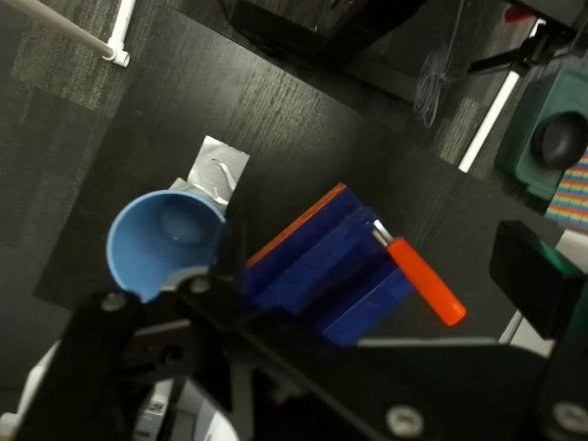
Camera-wise, the surface at column 538, row 294 or the surface at column 236, row 312, which is closer?
1) the surface at column 538, row 294
2) the surface at column 236, row 312
Answer: 2
How far would I have to move to get from the surface at column 538, row 294 to the surface at column 236, row 312 in a straight line?
1) 3.6 inches
2) 7.8 inches
3) 16.9 inches
4) 36.6 inches
Answer: 1
which is deeper the surface at column 493, row 364 or the surface at column 222, row 73
1) the surface at column 222, row 73
2) the surface at column 493, row 364
Answer: 1
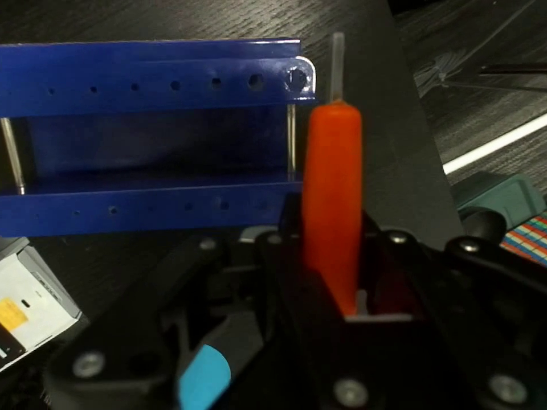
Camera-wise, the surface at column 341, row 126 or the surface at column 391, row 324, which is closer?
1) the surface at column 341, row 126
2) the surface at column 391, row 324
Answer: 2
How far would I have to move to get from the surface at column 65, row 352 to the surface at column 313, row 197 in a straight line?
1) 3.5 inches
2) 2.1 inches
3) 9.2 inches
4) 5.7 inches
Answer: 1
which is deeper the surface at column 319, row 237 or the surface at column 464, row 290
1) the surface at column 319, row 237
2) the surface at column 464, row 290
Answer: 1
